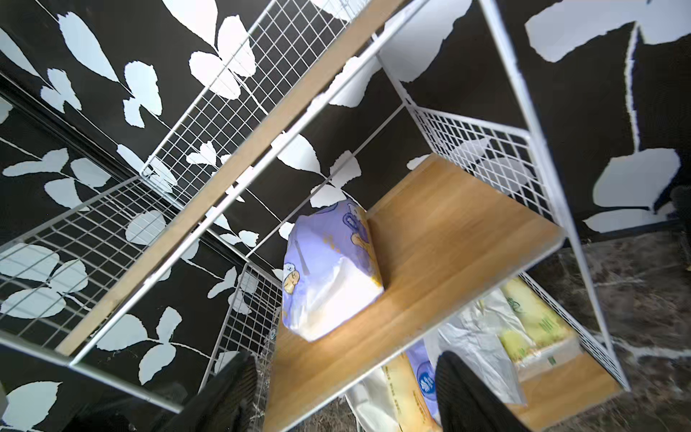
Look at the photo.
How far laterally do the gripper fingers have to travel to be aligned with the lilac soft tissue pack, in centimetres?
left 1.0 cm
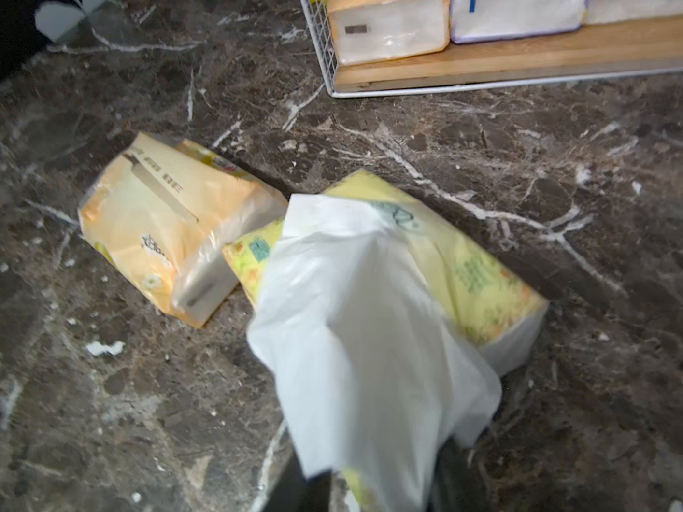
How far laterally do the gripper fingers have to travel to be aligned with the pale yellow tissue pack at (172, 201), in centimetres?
left 12.2 cm
